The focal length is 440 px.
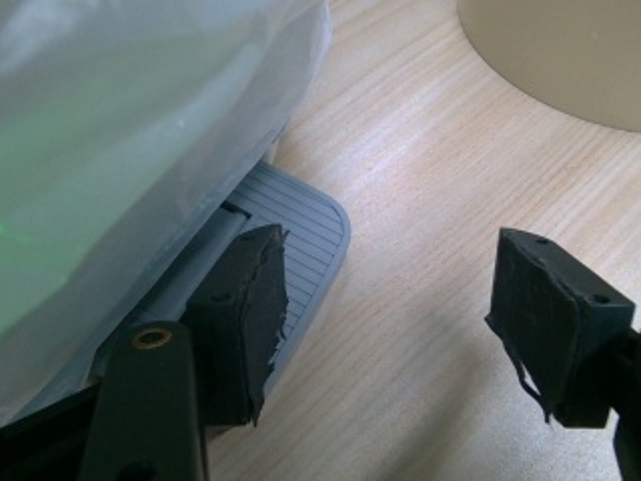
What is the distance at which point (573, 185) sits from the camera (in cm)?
13.5

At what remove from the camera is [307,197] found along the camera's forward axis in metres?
0.134

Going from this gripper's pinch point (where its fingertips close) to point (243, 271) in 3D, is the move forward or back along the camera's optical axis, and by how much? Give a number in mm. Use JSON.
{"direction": "back", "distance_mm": 33}

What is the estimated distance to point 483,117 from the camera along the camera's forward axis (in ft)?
0.495

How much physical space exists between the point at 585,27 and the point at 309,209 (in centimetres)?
10.2

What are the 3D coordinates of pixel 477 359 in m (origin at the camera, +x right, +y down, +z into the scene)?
(0.041, 0.031, 0.110)

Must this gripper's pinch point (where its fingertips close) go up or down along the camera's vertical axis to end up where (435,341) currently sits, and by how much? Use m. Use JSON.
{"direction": "down", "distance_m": 0.019}

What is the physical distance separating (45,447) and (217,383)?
0.024 meters

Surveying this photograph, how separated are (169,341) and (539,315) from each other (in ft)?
0.209

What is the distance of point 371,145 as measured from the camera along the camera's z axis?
0.147 metres

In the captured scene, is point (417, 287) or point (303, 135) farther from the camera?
point (303, 135)

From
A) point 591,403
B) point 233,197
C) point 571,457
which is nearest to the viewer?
point 591,403

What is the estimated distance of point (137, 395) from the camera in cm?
5.8

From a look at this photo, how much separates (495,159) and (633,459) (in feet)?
0.330

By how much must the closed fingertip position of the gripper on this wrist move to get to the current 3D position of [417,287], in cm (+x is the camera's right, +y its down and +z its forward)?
(0.9, 0.6, 0.9)

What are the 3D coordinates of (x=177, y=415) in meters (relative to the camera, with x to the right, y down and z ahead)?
(-0.017, 0.021, 0.054)

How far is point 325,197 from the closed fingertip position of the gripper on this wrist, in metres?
0.032

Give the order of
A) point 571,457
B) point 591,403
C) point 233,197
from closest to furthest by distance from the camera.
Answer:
point 591,403, point 571,457, point 233,197

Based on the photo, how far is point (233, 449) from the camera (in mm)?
104

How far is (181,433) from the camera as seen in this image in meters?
0.051

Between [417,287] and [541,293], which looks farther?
[417,287]

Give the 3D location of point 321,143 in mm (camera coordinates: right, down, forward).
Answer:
(1, -33, 148)

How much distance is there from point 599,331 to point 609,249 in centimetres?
7.2

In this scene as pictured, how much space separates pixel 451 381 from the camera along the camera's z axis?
0.354ft

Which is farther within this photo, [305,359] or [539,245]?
[305,359]

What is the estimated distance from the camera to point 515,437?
0.101 meters

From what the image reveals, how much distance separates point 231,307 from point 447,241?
78 millimetres
